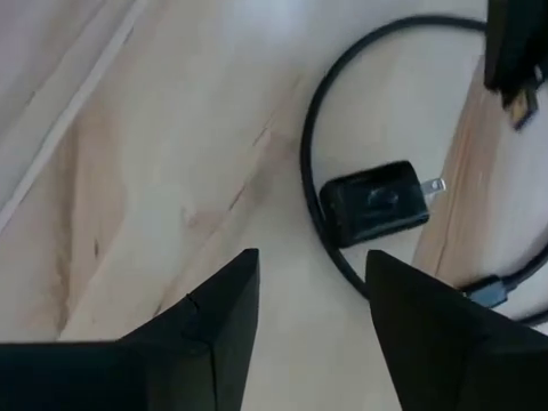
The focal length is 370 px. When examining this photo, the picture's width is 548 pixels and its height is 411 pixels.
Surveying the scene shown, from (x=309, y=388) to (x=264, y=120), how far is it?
0.14 metres

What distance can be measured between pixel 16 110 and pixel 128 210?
7.5cm

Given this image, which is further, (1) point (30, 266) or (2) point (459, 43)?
(2) point (459, 43)

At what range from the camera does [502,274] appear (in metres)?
0.19

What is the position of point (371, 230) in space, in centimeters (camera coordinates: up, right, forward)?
(-1.1, 4.3, 16.3)

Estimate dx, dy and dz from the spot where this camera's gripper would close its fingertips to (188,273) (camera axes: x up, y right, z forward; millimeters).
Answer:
(-14, -54, 69)

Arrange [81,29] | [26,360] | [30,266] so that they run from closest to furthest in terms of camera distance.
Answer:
[26,360], [30,266], [81,29]

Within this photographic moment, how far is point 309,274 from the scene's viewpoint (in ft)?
0.60

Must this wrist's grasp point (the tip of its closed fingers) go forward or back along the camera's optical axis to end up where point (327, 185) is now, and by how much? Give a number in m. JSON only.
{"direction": "forward", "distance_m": 0.062}

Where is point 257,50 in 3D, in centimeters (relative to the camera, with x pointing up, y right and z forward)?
(8.6, -0.9, 20.5)

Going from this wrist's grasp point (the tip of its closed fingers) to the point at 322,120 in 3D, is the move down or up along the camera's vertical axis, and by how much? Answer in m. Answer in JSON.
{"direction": "up", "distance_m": 0.064}

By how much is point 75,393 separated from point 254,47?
199 millimetres

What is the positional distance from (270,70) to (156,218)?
0.327 ft

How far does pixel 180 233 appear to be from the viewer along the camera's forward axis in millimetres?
181

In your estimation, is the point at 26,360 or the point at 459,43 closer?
the point at 26,360

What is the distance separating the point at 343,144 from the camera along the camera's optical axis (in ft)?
0.65

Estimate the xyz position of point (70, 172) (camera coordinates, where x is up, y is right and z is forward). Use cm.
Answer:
(1.6, -9.8, 18.2)

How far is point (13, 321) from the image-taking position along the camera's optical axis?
167mm

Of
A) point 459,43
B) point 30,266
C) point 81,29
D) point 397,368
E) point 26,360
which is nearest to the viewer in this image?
point 26,360

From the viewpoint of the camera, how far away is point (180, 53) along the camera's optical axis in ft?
0.66

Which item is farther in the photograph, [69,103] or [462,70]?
[462,70]

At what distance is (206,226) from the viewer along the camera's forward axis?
7.21 inches

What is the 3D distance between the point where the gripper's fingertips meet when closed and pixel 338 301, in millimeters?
81

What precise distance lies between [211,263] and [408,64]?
15.8 cm

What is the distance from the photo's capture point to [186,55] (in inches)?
7.87

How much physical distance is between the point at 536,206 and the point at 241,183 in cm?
16.6

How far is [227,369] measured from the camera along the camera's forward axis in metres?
0.07
